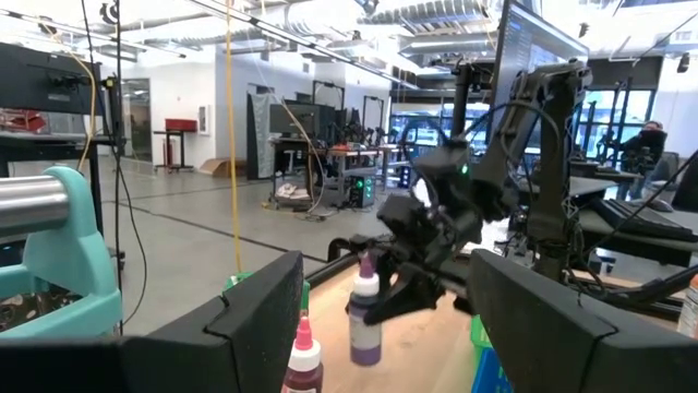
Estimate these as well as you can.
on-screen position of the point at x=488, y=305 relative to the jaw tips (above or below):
below
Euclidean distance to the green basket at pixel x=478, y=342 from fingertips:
33.2 cm
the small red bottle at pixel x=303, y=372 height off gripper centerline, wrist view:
17.1 cm down
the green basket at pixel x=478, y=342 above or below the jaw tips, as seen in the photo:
below
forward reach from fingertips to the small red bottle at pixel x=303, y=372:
12.1 cm
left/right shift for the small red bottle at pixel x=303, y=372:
4.9 cm left
